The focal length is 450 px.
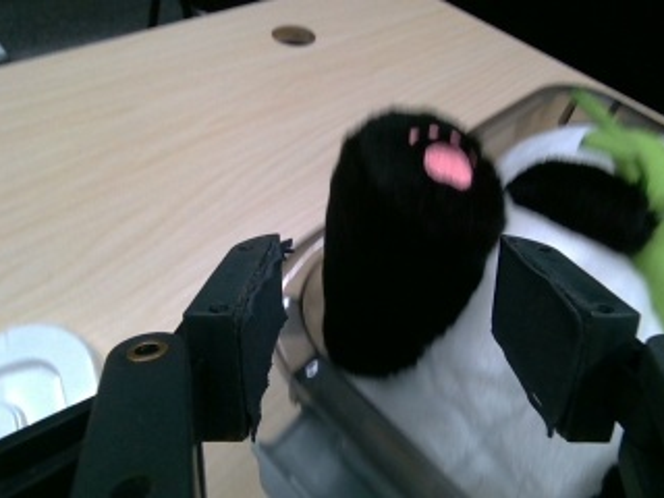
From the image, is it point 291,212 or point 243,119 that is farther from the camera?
point 243,119

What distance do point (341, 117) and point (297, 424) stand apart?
331 mm

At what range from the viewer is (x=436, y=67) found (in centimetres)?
49.9

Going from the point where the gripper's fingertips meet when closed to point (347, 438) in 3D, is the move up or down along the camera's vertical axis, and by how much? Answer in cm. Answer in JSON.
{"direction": "down", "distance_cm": 4.5}

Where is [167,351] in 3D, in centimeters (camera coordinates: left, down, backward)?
(2.5, 1.6, -7.0)

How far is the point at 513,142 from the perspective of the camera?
223 millimetres

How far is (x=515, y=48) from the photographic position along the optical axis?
551 millimetres

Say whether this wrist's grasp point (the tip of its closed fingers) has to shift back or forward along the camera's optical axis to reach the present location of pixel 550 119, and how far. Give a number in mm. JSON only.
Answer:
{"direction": "forward", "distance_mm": 129}

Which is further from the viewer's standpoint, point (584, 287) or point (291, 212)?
point (291, 212)

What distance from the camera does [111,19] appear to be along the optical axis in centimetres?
171.3

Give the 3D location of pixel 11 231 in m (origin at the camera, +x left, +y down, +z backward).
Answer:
(0.209, -0.012, -0.303)

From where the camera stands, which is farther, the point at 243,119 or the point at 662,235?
the point at 243,119

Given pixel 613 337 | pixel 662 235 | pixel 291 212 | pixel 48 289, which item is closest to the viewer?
pixel 613 337

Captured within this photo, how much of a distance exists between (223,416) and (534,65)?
0.581 metres

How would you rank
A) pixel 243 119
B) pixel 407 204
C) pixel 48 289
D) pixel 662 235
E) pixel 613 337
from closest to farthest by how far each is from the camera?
pixel 613 337 → pixel 407 204 → pixel 662 235 → pixel 48 289 → pixel 243 119

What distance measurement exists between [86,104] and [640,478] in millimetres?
446

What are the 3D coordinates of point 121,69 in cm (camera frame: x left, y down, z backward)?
(19.8, -16.9, -43.2)

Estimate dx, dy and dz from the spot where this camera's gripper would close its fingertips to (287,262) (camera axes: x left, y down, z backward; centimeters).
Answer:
(2.9, -0.3, -3.6)

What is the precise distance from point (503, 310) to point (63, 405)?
229mm

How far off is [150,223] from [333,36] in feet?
1.078

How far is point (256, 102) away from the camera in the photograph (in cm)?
42.1

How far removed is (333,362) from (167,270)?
0.641 feet

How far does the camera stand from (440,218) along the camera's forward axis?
0.331 ft

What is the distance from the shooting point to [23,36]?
158.5cm

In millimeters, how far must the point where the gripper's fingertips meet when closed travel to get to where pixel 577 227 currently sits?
65

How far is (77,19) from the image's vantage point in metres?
1.688

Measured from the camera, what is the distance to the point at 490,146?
209mm
